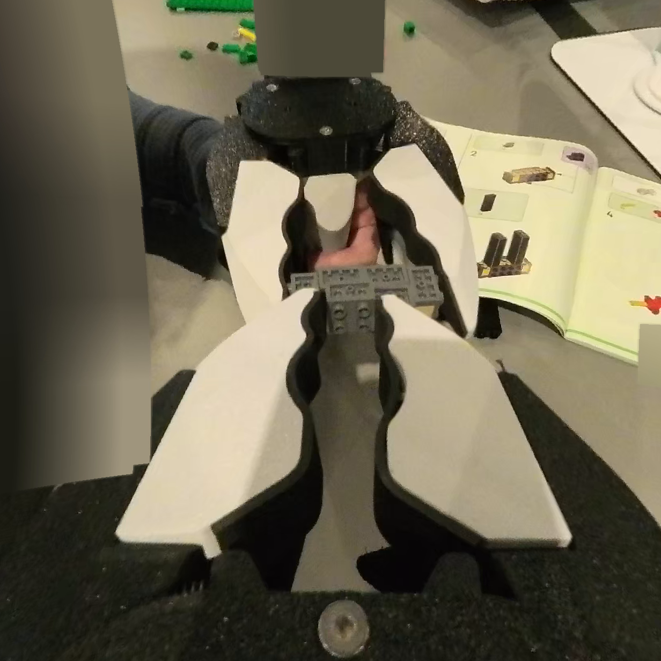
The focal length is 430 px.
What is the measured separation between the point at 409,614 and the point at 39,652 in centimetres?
4.3

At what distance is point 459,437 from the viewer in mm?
78

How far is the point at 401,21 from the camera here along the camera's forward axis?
460 mm

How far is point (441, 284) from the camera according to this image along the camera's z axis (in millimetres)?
157

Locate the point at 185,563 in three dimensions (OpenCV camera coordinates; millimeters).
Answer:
(-20, 32, 61)

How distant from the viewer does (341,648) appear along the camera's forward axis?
52mm

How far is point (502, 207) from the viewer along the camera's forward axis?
0.314m

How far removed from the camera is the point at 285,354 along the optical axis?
0.326 ft

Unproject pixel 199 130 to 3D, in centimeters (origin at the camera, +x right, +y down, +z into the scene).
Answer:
(-7.5, -11.7, 25.8)

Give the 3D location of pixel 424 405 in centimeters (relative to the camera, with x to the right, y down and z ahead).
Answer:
(1.9, 1.5, 8.5)

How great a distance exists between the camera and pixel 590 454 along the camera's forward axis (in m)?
0.074

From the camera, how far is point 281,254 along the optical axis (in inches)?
6.30

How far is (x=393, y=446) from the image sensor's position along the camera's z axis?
0.076 m
